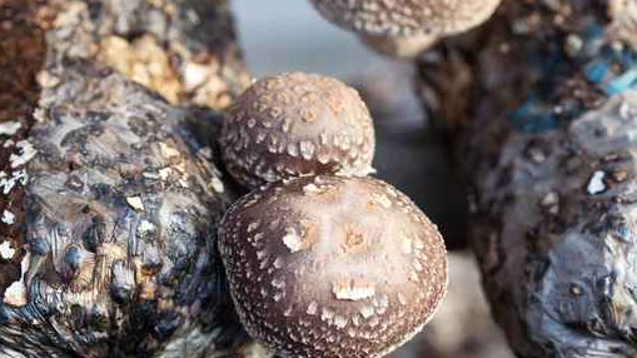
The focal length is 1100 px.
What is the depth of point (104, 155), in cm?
25.0
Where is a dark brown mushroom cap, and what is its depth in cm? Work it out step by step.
Location: (332, 268)
Opposite edges: (222, 250), (444, 288)
Apparent size = √((444 - 222)² + (288 - 250)²) = 225 px
True size ≈ 4.7 cm
Depth = focal length · true size / apparent size = 1100 · 4.7 / 225 = 23.0 cm
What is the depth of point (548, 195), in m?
0.271
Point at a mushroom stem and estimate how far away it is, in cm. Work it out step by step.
Location: (399, 45)
Opposite edges: (361, 40), (434, 44)
Apparent size = √((434 - 361)² + (44 - 40)²) = 73 px
True size ≈ 2.1 cm
Depth = focal length · true size / apparent size = 1100 · 2.1 / 73 = 31.6 cm
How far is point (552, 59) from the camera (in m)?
0.287
